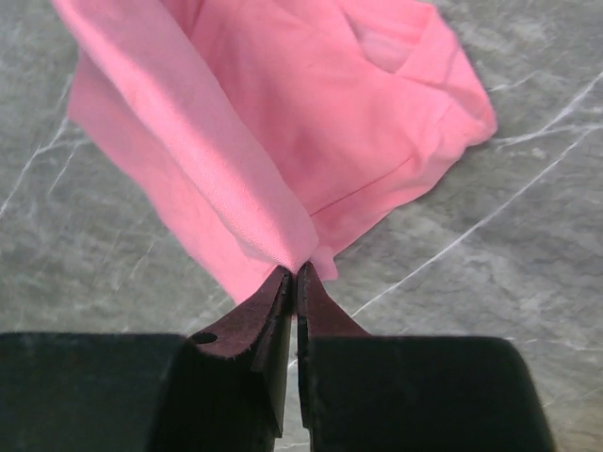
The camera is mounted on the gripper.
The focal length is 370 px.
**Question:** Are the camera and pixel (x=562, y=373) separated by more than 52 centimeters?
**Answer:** no

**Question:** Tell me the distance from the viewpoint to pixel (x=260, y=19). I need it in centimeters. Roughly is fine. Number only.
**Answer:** 25

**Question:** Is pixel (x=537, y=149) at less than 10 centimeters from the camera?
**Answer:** no

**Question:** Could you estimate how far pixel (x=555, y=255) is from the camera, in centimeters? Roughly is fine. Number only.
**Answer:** 25

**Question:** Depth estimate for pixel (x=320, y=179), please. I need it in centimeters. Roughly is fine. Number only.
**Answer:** 26

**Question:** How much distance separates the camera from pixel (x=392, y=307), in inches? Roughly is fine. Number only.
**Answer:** 11

